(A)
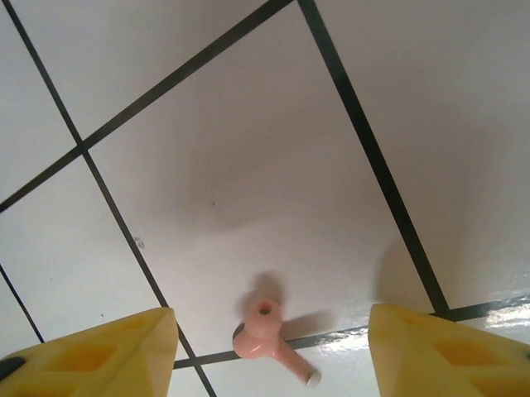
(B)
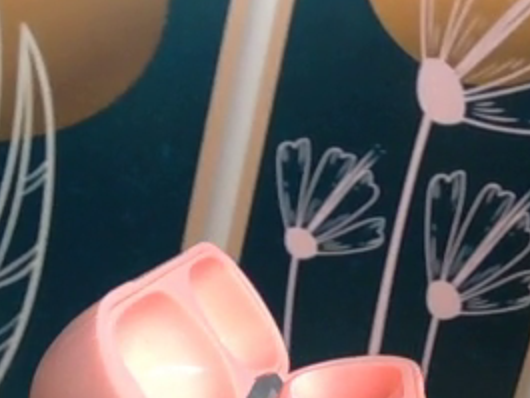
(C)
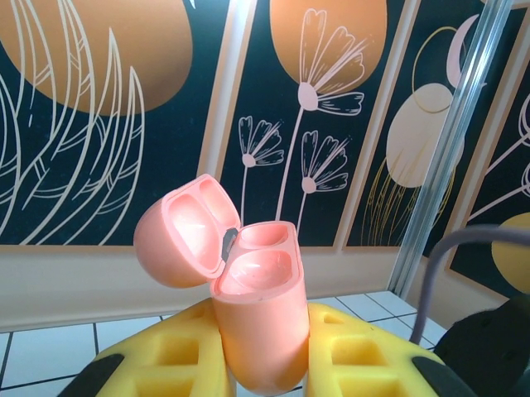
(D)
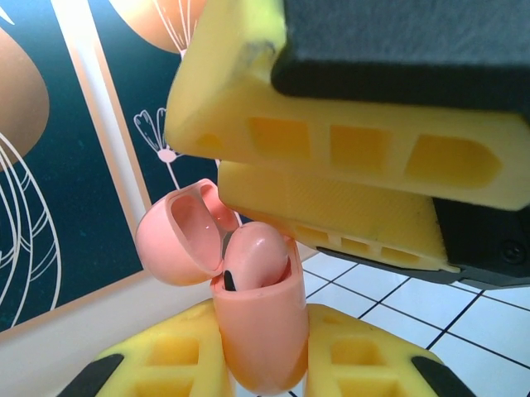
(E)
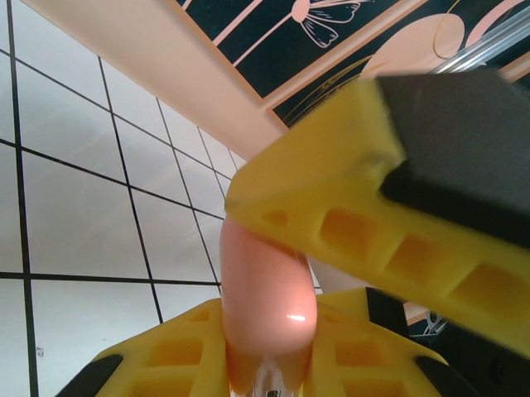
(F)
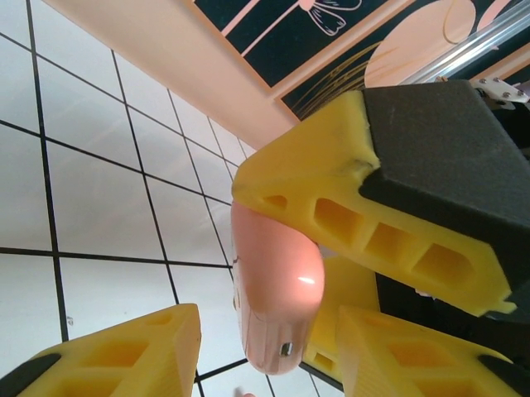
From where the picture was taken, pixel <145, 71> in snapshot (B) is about 52.2 cm away.
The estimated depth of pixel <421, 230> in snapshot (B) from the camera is 63.2 cm.
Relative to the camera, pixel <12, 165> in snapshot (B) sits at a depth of 50.0 cm.
